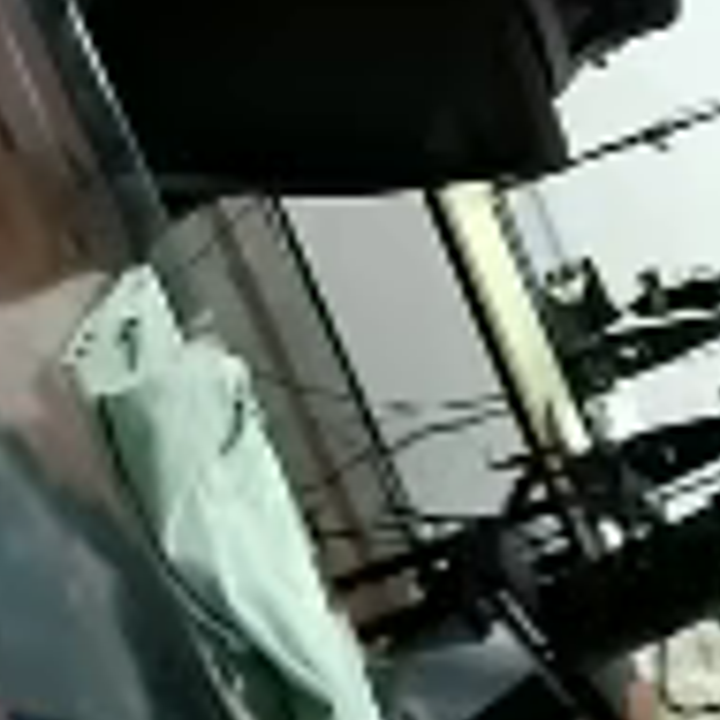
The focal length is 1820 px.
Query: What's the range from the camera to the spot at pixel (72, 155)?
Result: It's about 41.9 in away.
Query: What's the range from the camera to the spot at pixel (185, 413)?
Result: It's about 37.5 in away.
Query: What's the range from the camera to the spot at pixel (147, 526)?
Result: It's about 37.5 in away.
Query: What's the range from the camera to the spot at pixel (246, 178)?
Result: It's about 71.3 in away.
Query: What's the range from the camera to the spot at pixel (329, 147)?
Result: It's about 70.2 in away.
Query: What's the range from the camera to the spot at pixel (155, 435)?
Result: It's about 36.6 in away.
